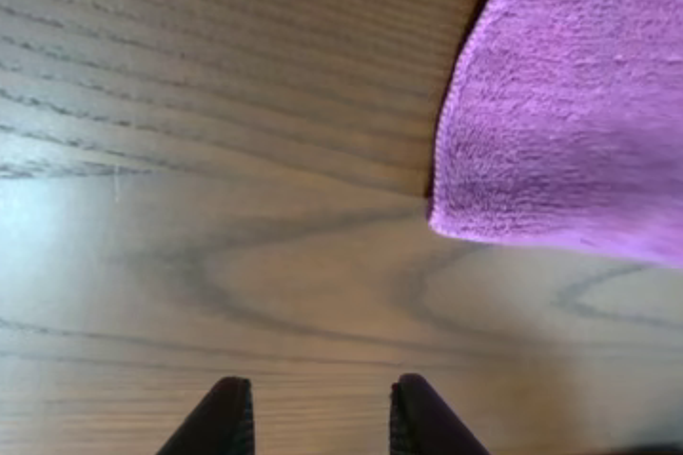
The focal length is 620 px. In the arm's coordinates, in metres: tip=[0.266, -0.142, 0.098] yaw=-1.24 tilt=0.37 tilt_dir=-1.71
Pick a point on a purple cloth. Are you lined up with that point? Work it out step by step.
Purple cloth: at (676, 130)
Spot straight below the gripper: (187, 91)
Error right in the image ≈ 0.199 m
Error up in the image ≈ -0.046 m
Image right, in the arm's axes = (cos(yaw), sin(yaw)) = (cos(-1.24), sin(-1.24)) = (0.325, -0.946)
Image up, in the arm's axes = (-sin(yaw), cos(yaw)) = (0.946, 0.325)
Move = error right · image right + error up · image up = 0.199 · (0.325, -0.946) + (-0.046) · (0.946, 0.325) = (0.021, -0.203) m
New position = tip + move = (0.266, -0.142) + (0.021, -0.203) = (0.287, -0.345) m
Length of the move = √(0.021² + (-0.203)²) = 0.204 m
Lined up (within 0.02 m)? 0.204 ≥ 0.02, so no
